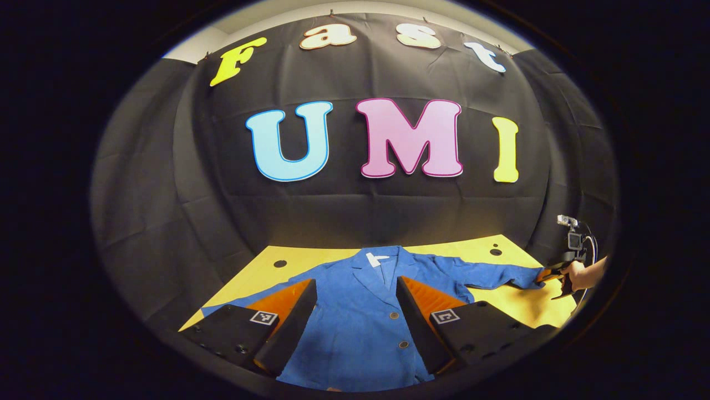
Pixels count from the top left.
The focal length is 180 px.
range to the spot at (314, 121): 51 cm
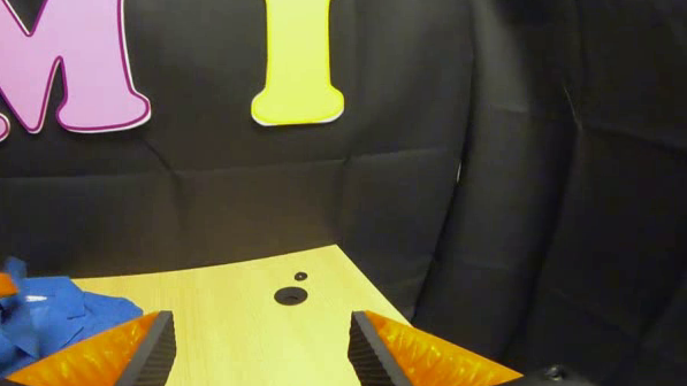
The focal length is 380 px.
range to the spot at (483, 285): 82 cm
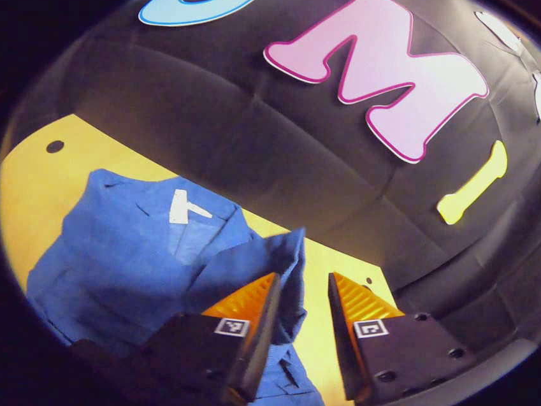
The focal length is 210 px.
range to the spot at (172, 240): 31 cm
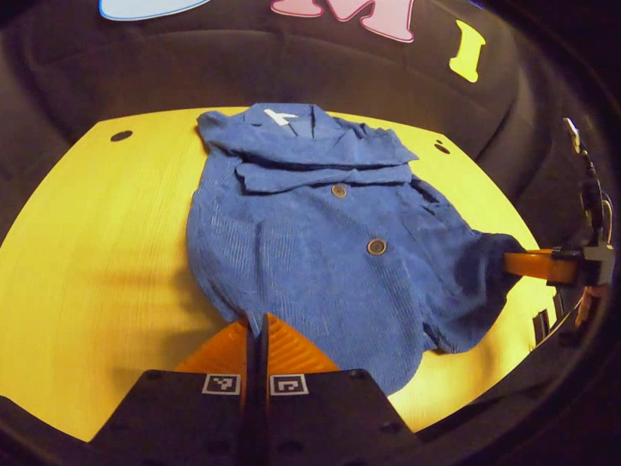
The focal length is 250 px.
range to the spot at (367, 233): 29 cm
